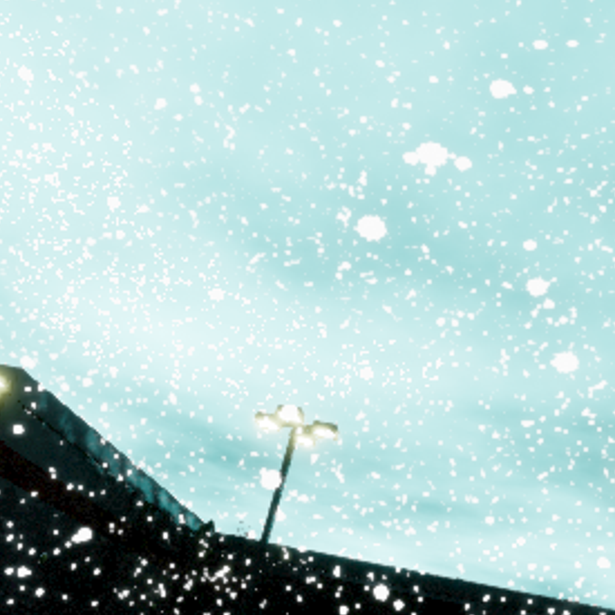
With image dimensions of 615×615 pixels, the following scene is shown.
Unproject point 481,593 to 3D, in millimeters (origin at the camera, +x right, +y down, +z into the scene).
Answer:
(10068, 16564, 38836)

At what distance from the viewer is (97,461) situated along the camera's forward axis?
31.4 meters

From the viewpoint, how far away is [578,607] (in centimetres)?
3735

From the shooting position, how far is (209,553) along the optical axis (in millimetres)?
43461

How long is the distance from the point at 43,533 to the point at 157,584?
451 inches

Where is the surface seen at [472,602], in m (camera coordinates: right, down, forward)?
(9.57, 17.09, 38.88)

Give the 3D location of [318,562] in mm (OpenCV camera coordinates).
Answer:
(857, 15524, 41800)

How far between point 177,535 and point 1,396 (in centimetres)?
1743

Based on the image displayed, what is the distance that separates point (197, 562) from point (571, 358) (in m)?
41.5

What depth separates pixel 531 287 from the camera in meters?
5.50

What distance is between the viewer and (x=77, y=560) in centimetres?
3096

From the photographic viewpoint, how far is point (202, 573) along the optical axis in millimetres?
42385

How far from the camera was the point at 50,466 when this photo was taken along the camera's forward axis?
94.1 feet

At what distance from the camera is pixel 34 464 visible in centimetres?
2779

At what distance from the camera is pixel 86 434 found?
30286 mm

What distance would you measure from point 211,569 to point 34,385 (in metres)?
21.3
